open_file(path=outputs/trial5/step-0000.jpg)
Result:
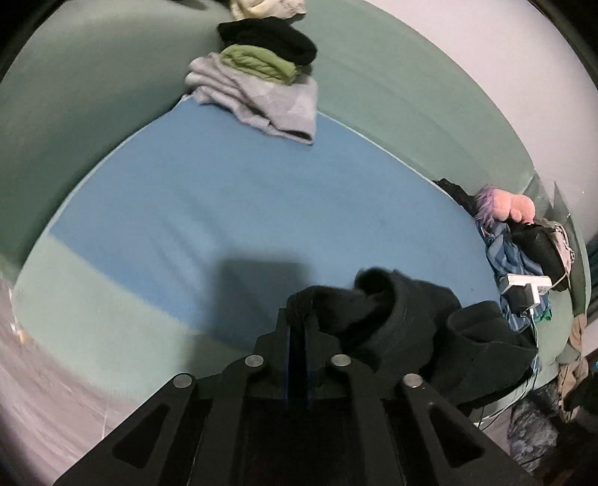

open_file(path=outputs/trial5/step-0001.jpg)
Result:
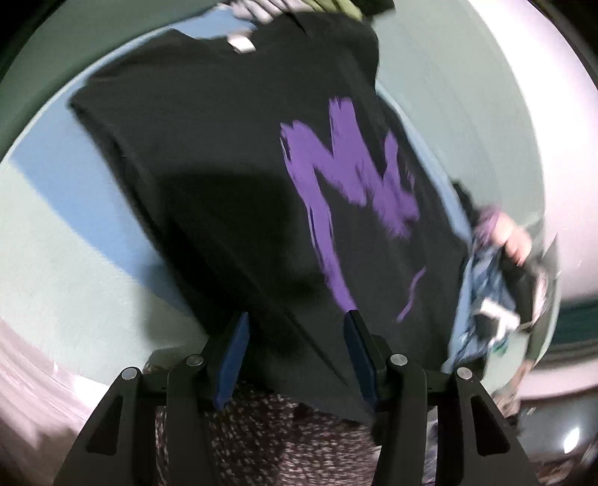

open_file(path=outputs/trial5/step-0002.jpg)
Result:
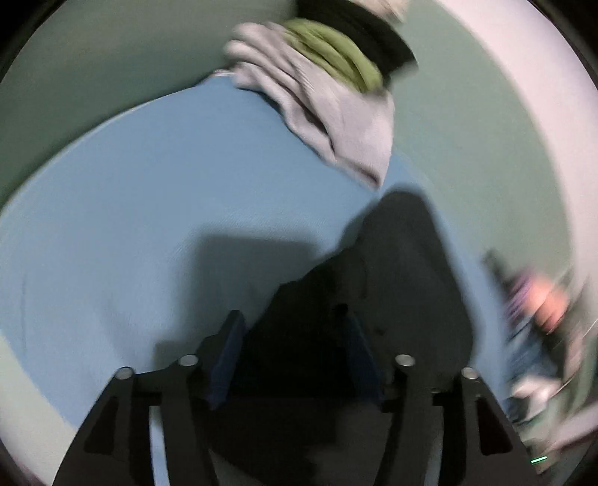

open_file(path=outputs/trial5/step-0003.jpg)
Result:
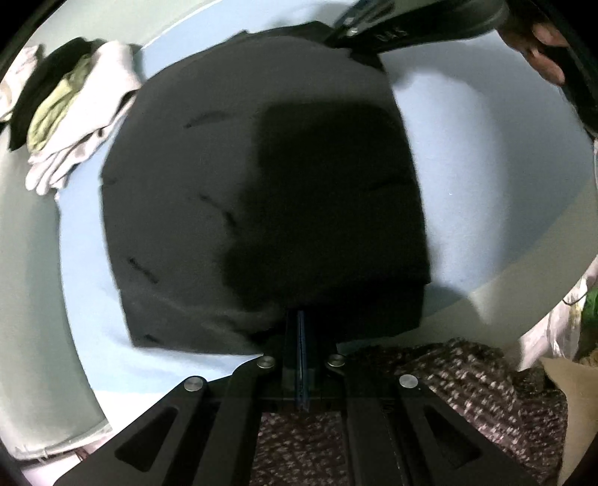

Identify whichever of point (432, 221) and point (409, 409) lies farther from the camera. point (432, 221)
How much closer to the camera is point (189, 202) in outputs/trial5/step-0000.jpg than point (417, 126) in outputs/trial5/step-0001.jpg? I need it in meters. 0.187
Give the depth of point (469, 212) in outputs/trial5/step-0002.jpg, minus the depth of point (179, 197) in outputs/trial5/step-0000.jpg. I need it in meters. 0.185
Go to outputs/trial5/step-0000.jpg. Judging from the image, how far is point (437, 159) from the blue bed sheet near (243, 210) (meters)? 0.556
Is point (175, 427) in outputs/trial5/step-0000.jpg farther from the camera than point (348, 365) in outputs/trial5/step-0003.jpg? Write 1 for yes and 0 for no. 0
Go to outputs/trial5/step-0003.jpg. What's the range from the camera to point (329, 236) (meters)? 0.130
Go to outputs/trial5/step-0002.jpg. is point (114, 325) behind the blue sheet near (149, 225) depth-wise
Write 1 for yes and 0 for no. 0
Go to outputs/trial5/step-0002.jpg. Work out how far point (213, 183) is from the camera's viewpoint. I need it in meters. 0.176
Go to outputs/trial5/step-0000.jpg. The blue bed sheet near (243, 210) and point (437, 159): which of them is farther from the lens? point (437, 159)
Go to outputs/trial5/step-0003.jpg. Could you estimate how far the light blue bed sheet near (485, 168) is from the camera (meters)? 0.135
